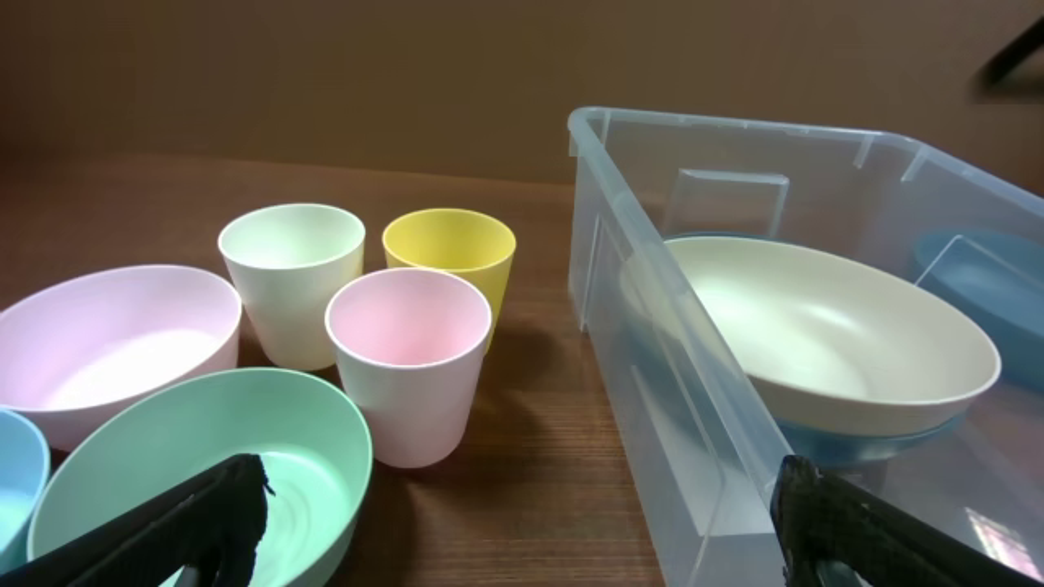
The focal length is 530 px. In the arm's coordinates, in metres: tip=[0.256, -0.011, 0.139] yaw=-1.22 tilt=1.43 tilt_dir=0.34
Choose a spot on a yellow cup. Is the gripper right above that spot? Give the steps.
Yellow cup: at (447, 238)
Going straight down, the gripper lands: below the picture
Offset right in the picture ≈ -0.040 m
Offset up in the picture ≈ 0.242 m
Picture right, in the arm's axes = (cos(yaw), sin(yaw)) = (cos(-1.22), sin(-1.22)) = (0.344, -0.939)
Picture up, in the arm's axes = (-sin(yaw), cos(yaw)) = (0.939, 0.344)
Move = offset right * picture right + offset up * picture up = -0.040 * (0.344, -0.939) + 0.242 * (0.939, 0.344) = (0.213, 0.121) m
Target = tip + move = (0.256, -0.011) + (0.213, 0.121) = (0.469, 0.110) m
Distance to move = sqrt(0.213^2 + 0.121^2) = 0.245 m
Lined up (within 0.02 m)? 0.245 >= 0.02, so no
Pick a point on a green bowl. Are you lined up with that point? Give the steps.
Green bowl: at (269, 413)
Going straight down, the gripper lands: below the picture
Offset right in the picture ≈ -0.113 m
Offset up in the picture ≈ 0.124 m
Picture right, in the arm's axes = (cos(yaw), sin(yaw)) = (cos(-1.22), sin(-1.22)) = (0.344, -0.939)
Picture up, in the arm's axes = (-sin(yaw), cos(yaw)) = (0.939, 0.344)
Move = offset right * picture right + offset up * picture up = -0.113 * (0.344, -0.939) + 0.124 * (0.939, 0.344) = (0.078, 0.149) m
Target = tip + move = (0.256, -0.011) + (0.078, 0.149) = (0.334, 0.138) m
Distance to move = sqrt(0.078^2 + 0.149^2) = 0.168 m
Lined up (within 0.02 m)? 0.168 >= 0.02, so no
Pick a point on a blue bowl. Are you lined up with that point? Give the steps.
Blue bowl: at (990, 287)
Going straight down, the gripper lands: below the picture
Offset right in the picture ≈ 0.306 m
Offset up in the picture ≈ 0.220 m
Picture right, in the arm's axes = (cos(yaw), sin(yaw)) = (cos(-1.22), sin(-1.22)) = (0.344, -0.939)
Picture up, in the arm's axes = (-sin(yaw), cos(yaw)) = (0.939, 0.344)
Move = offset right * picture right + offset up * picture up = 0.306 * (0.344, -0.939) + 0.220 * (0.939, 0.344) = (0.312, -0.212) m
Target = tip + move = (0.256, -0.011) + (0.312, -0.212) = (0.568, -0.223) m
Distance to move = sqrt(0.312^2 + (-0.212)^2) = 0.377 m
Lined up (within 0.02 m)? 0.377 >= 0.02, so no
